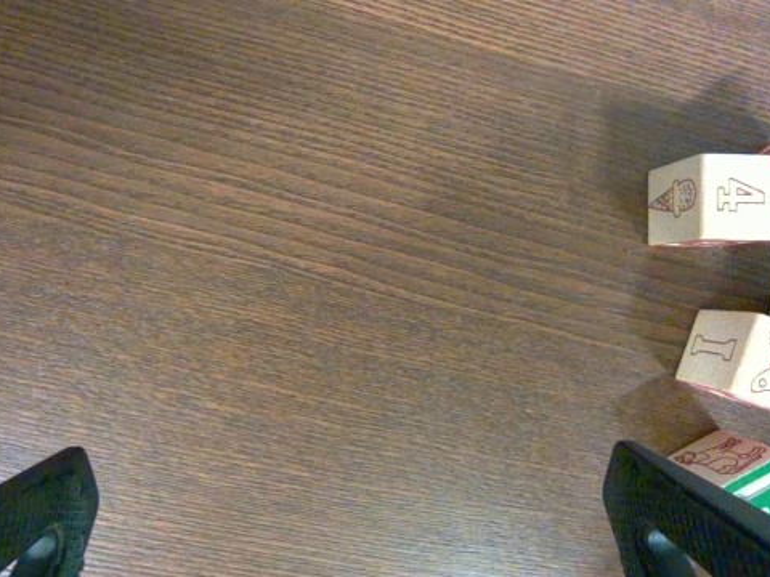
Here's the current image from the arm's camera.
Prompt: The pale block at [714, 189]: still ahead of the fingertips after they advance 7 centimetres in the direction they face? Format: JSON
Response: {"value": true}

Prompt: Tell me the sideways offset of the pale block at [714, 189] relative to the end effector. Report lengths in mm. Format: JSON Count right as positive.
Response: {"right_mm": 126}

